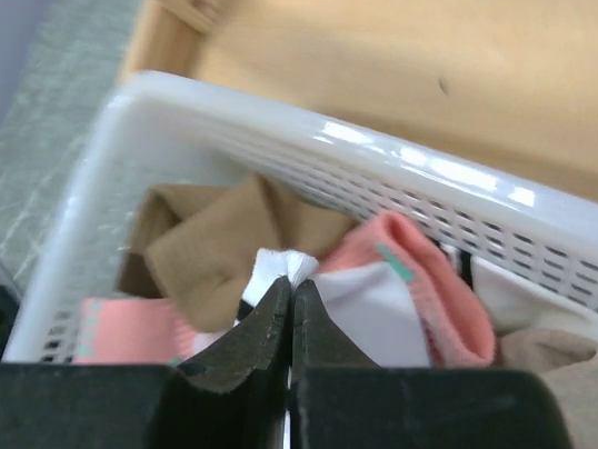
the spot at (382, 72) camera depth (mm): 275
farther one between the spot at (511, 387) and the spot at (418, 7): spot at (418, 7)
straight-line distance the spot at (380, 317) to the spot at (212, 267) (mm): 99
